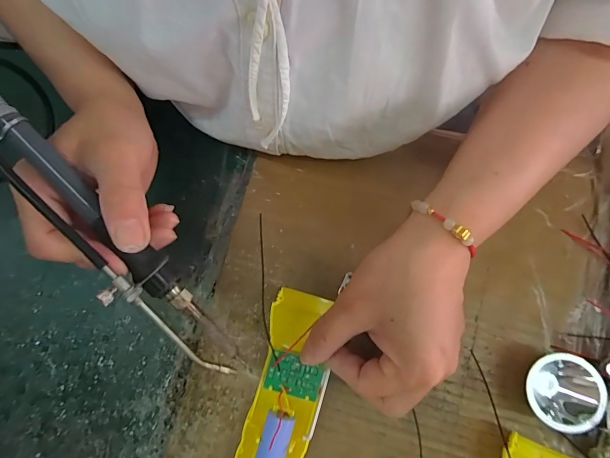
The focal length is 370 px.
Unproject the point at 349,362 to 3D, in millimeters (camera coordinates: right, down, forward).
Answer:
(26, 79, 222)

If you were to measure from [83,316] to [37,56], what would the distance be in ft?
0.61

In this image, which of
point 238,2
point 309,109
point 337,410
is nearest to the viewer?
point 238,2

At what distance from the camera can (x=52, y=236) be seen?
0.599ft

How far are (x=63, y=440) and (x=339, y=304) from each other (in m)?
0.21

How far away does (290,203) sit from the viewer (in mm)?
288

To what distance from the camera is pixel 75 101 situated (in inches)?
9.48

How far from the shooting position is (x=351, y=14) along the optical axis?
0.17 meters

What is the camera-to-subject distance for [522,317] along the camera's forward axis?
0.869 feet

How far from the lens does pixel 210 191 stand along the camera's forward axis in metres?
0.30

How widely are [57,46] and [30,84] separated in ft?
0.13

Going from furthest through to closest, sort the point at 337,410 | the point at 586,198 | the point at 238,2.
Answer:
the point at 586,198, the point at 337,410, the point at 238,2

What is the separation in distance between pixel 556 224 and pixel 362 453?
21.4cm

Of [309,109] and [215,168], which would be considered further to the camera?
[215,168]

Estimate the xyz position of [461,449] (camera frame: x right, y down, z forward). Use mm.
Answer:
(101, 143, 245)

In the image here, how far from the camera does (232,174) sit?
0.998ft

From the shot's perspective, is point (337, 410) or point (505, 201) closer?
point (505, 201)

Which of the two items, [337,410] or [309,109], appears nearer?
[309,109]

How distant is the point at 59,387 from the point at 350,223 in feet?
0.78

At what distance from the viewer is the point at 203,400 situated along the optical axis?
0.26 metres

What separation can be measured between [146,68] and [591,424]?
1.099 ft

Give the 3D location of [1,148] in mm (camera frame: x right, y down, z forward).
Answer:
(-145, -39, 176)

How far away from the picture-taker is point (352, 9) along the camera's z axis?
6.71 inches
